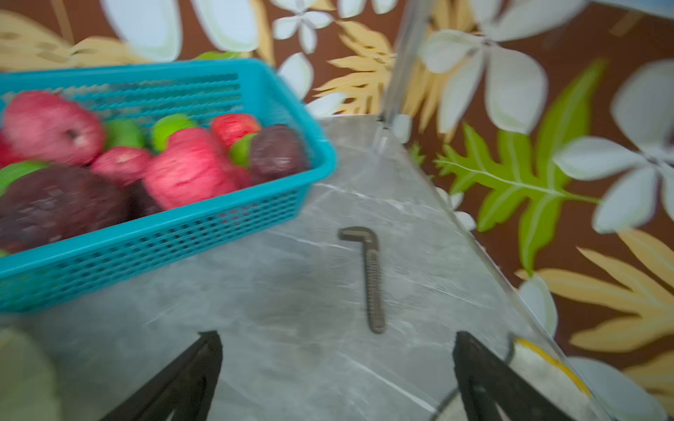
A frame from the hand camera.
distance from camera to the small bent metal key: 28 centimeters
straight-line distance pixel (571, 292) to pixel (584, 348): 7 centimeters
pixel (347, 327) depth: 26 centimeters
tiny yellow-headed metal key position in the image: Can't see any tiny yellow-headed metal key
